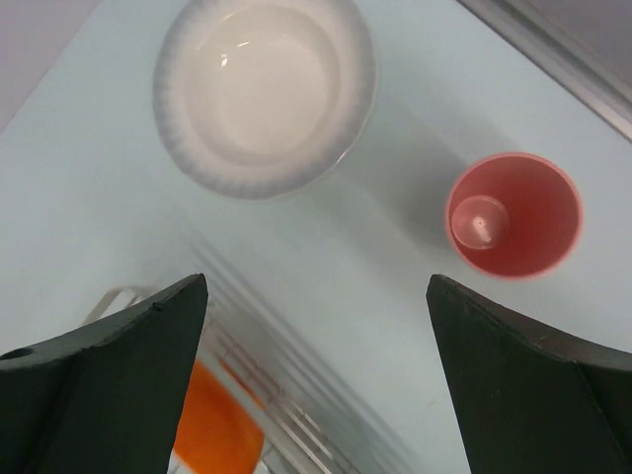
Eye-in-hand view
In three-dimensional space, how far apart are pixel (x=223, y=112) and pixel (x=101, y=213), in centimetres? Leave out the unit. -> 17.8
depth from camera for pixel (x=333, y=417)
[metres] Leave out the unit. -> 0.357
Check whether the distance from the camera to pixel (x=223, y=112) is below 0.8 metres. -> yes
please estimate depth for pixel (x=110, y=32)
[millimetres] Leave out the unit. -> 417
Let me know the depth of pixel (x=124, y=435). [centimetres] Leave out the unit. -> 8.7
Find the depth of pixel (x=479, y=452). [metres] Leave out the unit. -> 0.103
